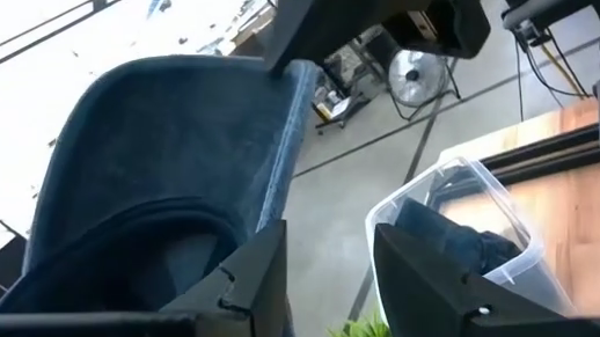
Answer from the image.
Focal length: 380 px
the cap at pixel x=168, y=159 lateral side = left
